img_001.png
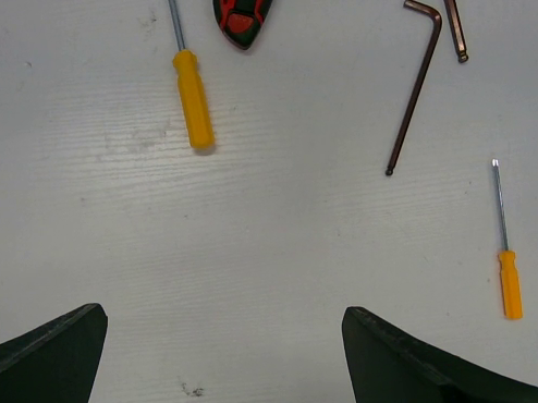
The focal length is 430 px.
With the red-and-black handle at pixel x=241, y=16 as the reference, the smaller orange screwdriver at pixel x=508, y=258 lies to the right in the picture.
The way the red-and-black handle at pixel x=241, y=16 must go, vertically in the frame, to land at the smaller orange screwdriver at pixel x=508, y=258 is down.
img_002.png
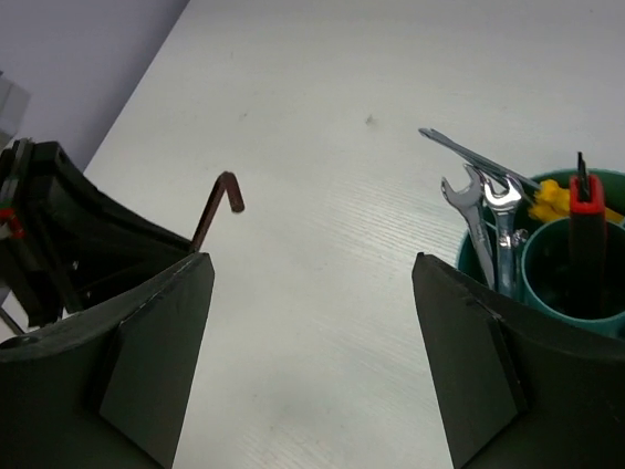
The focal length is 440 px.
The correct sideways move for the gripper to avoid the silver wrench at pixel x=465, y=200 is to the left.
